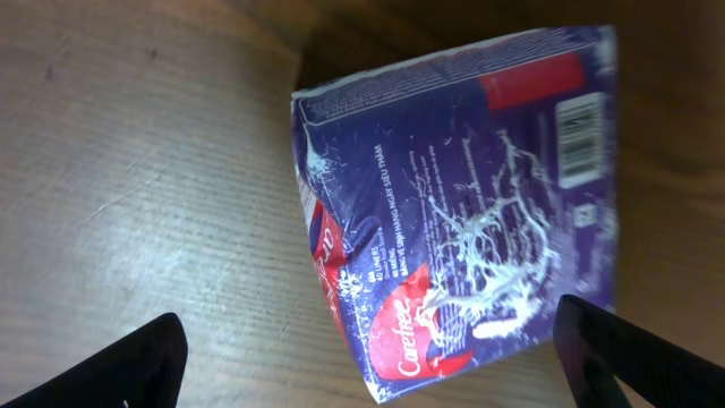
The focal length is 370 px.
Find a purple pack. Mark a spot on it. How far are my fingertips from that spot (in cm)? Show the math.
Where the fingertips would meet: at (358, 337), depth ≈ 9.5 cm
Purple pack: at (454, 143), depth ≈ 12.3 cm
Ahead = object depth − fingertip depth = 12.3 − 9.5 = 2.8 cm
Right of the fingertips ≈ 3.2 cm
Down from the fingertips ≈ -5.5 cm
Distance = √(ahead² + right² + down²) = √(2.8² + 3.2² + (-5.5)²) = 7.0 cm
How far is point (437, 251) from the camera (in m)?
0.13
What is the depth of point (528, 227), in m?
0.14
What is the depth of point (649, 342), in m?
0.07
